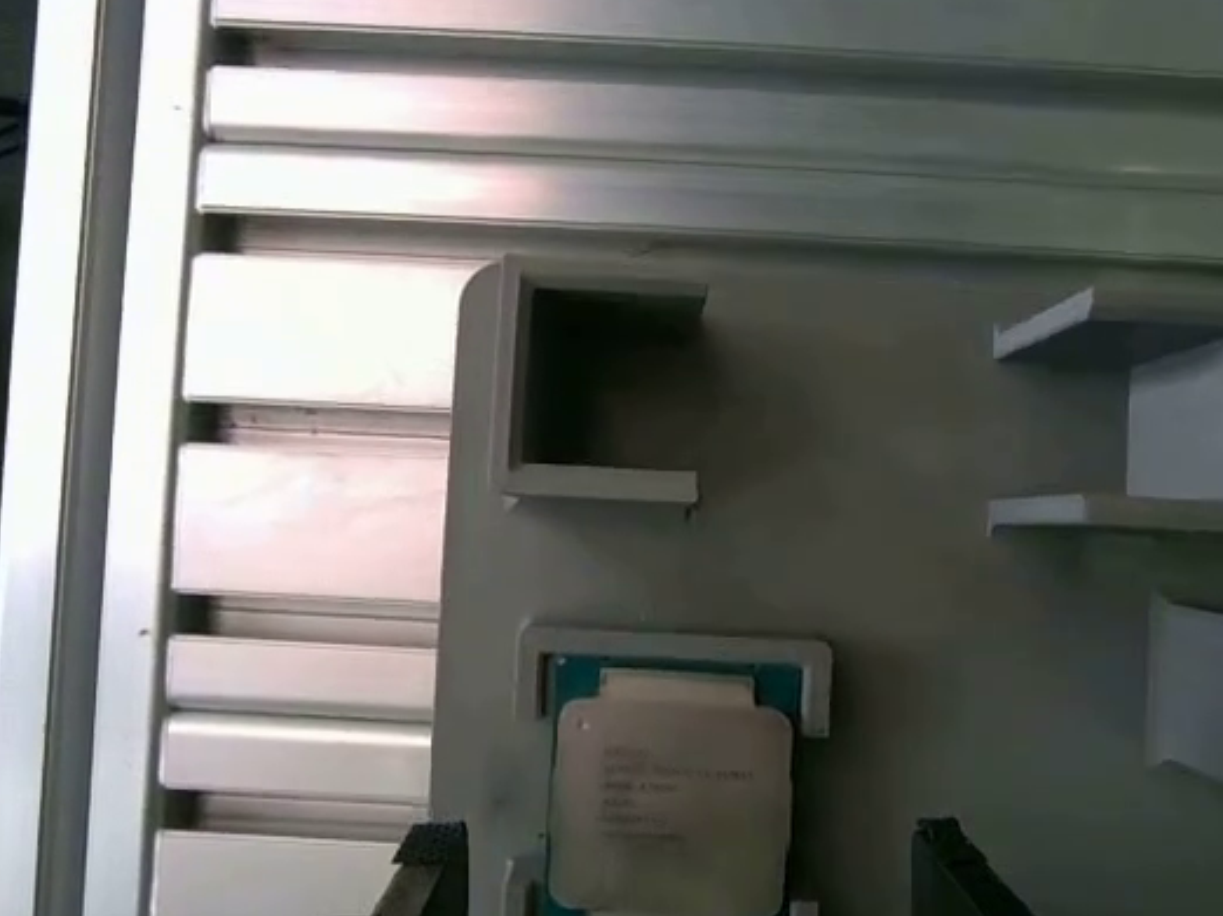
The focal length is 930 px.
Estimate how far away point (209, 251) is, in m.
0.20
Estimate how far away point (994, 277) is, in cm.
19.4
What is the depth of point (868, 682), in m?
0.18
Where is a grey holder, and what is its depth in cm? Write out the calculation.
Position in the image: (1207, 387)
Edge pixels: (1139, 527), (1141, 302)
Size in pixels = sqrt((1141 - 1139)**2 + (527 - 302)**2) = 225 px
Physical size ~ 3.6 cm
Depth = focal length * physical size / size in pixels = 930 * 3.6 / 225 = 14.9 cm
